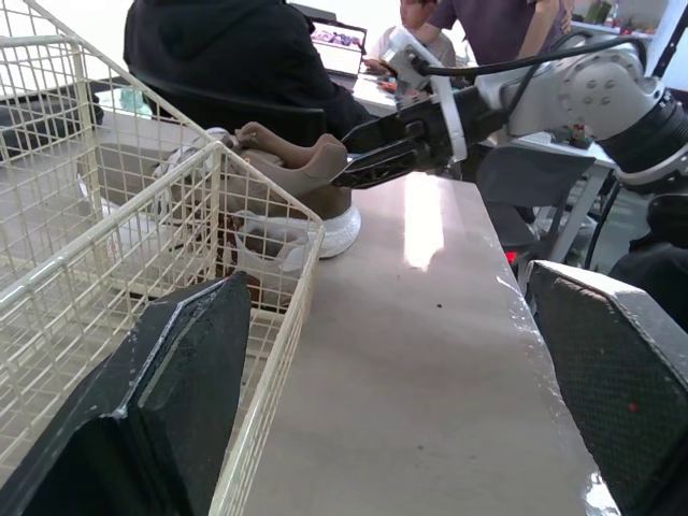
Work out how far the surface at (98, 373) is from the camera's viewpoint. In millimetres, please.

About 60 mm

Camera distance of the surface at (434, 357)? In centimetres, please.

About 33.8 cm

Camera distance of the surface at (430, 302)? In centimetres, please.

About 40.2 cm

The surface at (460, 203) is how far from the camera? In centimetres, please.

About 63.1 cm

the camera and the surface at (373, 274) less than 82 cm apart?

Yes

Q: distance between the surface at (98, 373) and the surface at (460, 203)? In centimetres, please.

About 61.4 cm

